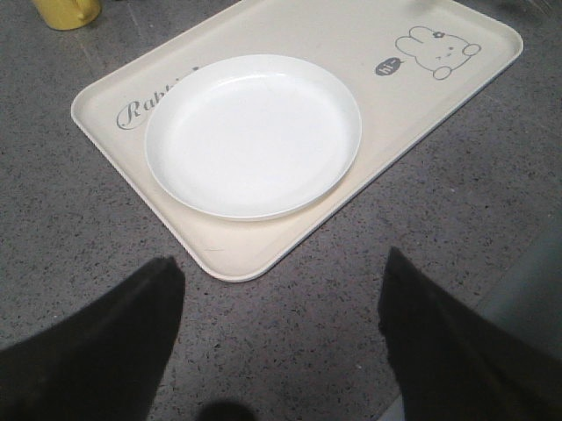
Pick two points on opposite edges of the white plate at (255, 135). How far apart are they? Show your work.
True size ≈ 18.0 cm
Opposite edges: (146, 137), (360, 137)
Apparent size = 360 − 146 = 214 px
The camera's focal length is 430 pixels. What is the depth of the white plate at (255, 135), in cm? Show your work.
Depth = focal length × true size ÷ apparent size = 430 × 18.0 ÷ 214 = 36.2 cm
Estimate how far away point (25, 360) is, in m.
0.07
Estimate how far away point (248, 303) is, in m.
0.30
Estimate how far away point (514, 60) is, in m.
0.42
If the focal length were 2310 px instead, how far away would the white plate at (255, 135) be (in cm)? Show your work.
Depth = focal length × true size ÷ apparent size = 2310 × 18.0 ÷ 214 = 194.3 cm
